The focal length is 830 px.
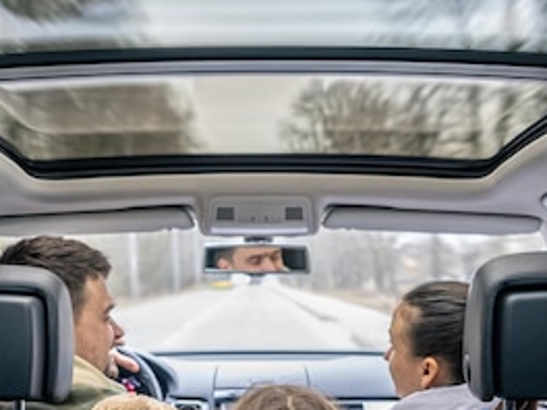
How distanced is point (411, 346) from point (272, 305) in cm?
264

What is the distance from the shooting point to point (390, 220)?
4481 mm

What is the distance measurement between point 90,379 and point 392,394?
3.19 m

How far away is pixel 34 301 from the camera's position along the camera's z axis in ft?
7.22

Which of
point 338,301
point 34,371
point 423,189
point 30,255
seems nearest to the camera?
point 34,371

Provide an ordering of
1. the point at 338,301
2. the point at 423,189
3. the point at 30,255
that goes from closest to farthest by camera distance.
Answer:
the point at 30,255, the point at 423,189, the point at 338,301

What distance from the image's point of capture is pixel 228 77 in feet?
9.54

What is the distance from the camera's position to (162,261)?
16.4 feet

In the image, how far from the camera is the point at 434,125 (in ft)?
11.8

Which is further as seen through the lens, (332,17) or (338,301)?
(338,301)

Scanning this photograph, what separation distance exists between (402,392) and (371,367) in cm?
241

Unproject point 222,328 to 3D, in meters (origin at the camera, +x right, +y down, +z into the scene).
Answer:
(-0.38, 0.93, 6.18)

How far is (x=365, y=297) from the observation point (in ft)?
16.3

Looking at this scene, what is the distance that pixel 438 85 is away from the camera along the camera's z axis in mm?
3037

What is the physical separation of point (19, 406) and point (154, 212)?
2201 mm

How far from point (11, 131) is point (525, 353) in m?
2.35

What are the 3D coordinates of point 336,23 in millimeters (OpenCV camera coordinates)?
(184, -527, 2458)

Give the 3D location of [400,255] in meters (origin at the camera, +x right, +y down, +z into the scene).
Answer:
(0.75, 0.30, 4.89)

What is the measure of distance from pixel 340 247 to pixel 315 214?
26.7 inches

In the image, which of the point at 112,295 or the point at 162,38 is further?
the point at 112,295

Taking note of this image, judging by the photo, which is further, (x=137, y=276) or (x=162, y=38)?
(x=137, y=276)

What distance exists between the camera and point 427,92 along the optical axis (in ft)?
10.3

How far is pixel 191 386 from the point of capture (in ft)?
16.8
